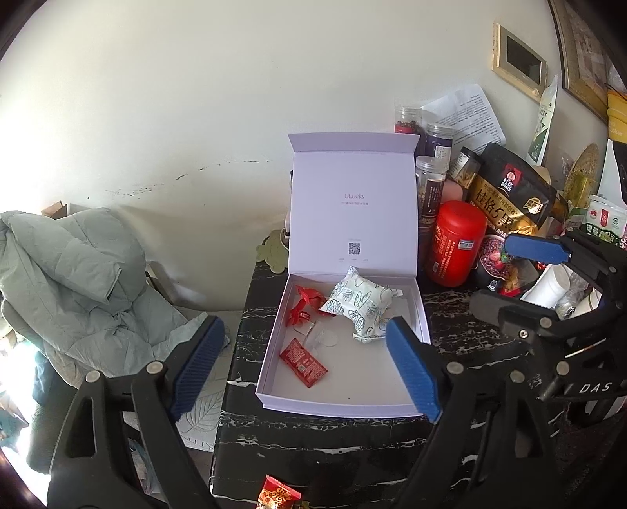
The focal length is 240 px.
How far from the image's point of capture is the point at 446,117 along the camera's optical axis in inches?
16.05

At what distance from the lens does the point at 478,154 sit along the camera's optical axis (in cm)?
42.6

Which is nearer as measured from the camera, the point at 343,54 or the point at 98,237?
the point at 343,54

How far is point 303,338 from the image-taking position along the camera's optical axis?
0.361 metres

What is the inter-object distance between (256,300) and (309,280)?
11.4 centimetres

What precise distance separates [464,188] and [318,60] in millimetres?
415

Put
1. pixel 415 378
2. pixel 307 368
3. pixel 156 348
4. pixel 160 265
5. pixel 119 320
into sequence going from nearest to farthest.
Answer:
pixel 415 378
pixel 307 368
pixel 119 320
pixel 156 348
pixel 160 265

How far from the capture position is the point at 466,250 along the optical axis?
36.5cm

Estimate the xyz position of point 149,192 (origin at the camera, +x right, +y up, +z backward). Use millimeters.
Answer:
(-452, 169, -576)

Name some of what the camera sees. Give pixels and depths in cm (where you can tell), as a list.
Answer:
- candy [278, 495]
- white box [366, 377]: 30.9 cm

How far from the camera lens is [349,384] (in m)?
0.304

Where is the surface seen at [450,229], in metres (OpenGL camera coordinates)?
(0.253, 0.038, -0.369)

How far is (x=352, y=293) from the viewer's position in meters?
0.341

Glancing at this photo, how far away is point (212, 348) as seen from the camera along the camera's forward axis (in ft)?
0.313

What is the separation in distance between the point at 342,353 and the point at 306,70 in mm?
540

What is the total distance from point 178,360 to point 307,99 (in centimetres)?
51.8

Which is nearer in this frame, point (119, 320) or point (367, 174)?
point (367, 174)

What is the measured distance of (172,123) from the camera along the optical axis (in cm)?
46.5
